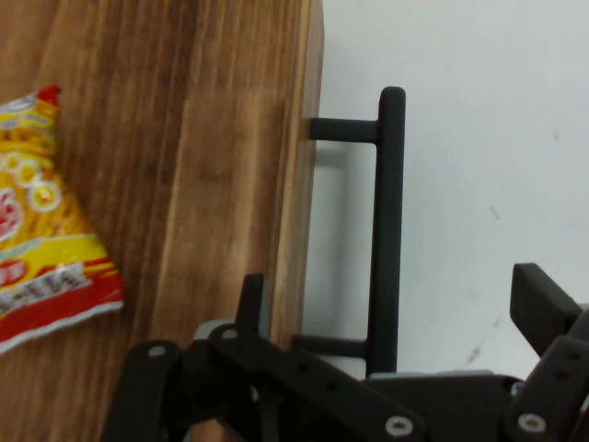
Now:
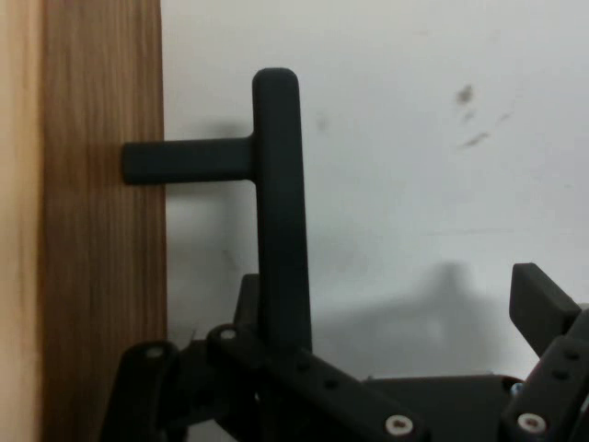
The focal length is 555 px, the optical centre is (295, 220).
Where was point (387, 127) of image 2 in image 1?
out of view
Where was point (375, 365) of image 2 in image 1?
out of view
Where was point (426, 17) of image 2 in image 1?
out of view
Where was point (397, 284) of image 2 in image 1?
out of view
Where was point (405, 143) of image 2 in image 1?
out of view
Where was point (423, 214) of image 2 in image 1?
out of view
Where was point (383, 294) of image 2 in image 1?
out of view
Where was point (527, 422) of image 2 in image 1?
on the gripper
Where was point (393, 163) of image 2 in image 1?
out of view
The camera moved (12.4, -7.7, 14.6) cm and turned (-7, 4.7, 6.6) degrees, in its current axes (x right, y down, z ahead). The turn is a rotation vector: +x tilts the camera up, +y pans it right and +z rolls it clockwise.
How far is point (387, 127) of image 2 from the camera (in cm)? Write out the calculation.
Same point in image 1: out of view, so can't triangulate
Estimated depth ≈ 22.9 cm
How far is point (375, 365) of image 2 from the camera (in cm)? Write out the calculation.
Same point in image 1: out of view, so can't triangulate
Estimated depth ≈ 21.6 cm
